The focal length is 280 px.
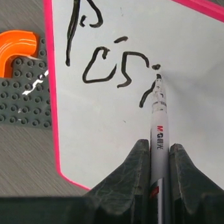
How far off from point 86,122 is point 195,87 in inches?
4.70

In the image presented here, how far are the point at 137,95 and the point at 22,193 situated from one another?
11.40 inches

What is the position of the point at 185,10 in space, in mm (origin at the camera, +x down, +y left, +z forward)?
(-55, -40, 147)

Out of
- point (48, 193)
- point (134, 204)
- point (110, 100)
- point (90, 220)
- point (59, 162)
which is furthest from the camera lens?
point (48, 193)

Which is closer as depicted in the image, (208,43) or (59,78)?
(208,43)

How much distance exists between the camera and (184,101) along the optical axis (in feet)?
0.655

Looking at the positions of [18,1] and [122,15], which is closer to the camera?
[122,15]

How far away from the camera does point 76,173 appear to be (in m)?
0.357

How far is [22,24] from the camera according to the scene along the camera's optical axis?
41.7cm

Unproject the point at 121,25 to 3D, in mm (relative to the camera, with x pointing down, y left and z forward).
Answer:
(-53, -7, 175)

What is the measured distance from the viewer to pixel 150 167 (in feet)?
0.404

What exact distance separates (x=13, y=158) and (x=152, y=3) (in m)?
0.344

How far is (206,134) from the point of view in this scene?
0.708 feet

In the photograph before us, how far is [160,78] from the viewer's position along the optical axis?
0.598ft

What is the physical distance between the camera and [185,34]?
0.522 ft

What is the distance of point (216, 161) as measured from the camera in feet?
0.763

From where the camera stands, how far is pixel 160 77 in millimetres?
188

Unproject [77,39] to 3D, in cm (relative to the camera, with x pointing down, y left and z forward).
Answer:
(-4.9, 2.2, 19.8)

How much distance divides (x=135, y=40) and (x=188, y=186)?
0.117m

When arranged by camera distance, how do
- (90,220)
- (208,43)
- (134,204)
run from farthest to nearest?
(208,43) > (134,204) > (90,220)

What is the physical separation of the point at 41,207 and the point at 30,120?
1.287 feet

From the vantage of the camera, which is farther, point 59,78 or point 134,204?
point 59,78

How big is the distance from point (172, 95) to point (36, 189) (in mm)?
298
